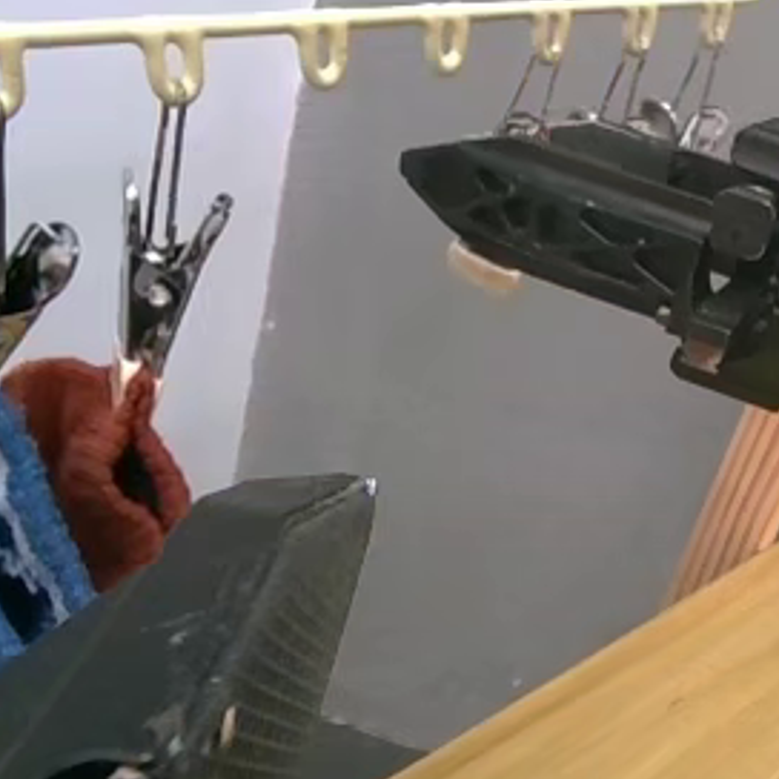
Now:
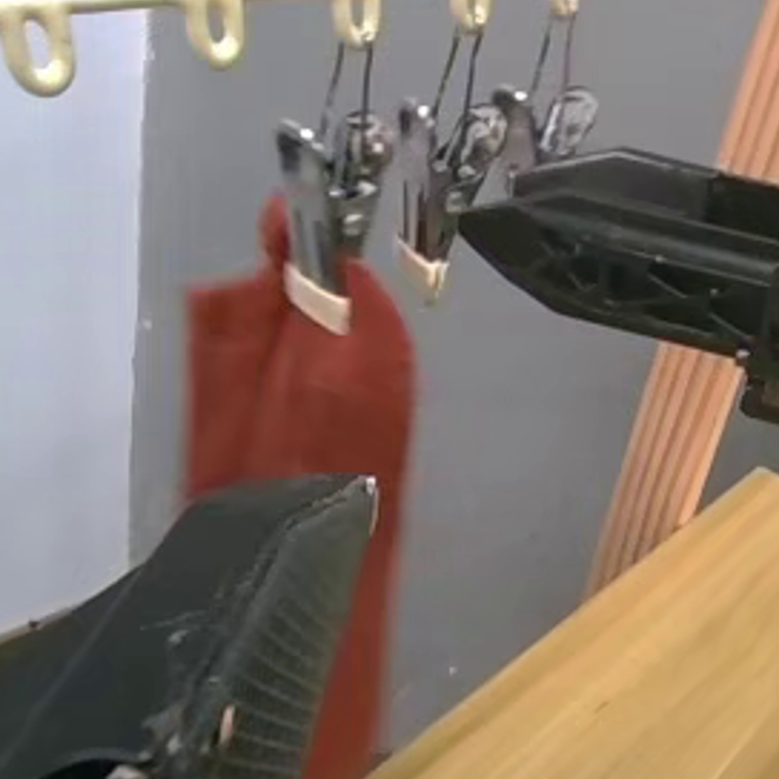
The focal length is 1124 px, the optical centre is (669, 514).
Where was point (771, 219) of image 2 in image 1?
moved
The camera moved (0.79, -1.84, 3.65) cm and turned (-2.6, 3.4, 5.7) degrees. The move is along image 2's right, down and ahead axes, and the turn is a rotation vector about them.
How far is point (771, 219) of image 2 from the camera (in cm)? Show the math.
In image 1: it moved, so can't triangulate
Depth ≈ 25.7 cm
